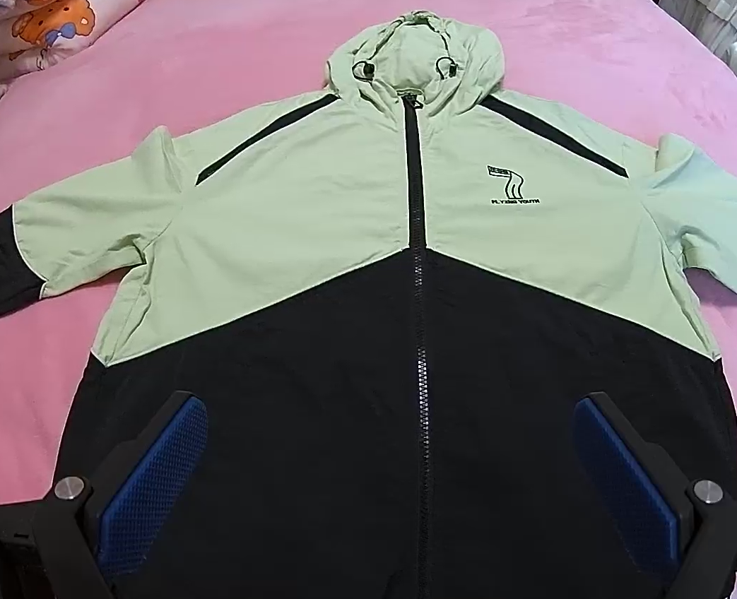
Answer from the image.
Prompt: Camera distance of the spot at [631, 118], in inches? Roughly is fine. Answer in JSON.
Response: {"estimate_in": 20}

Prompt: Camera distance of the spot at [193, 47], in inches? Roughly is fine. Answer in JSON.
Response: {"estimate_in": 27}

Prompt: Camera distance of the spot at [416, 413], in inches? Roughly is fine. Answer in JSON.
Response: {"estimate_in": 12}

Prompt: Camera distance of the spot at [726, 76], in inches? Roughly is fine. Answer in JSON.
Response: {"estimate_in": 22}

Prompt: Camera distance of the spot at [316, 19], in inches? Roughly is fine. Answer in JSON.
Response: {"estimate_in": 28}

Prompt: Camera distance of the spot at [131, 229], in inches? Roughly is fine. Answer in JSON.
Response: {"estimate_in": 16}

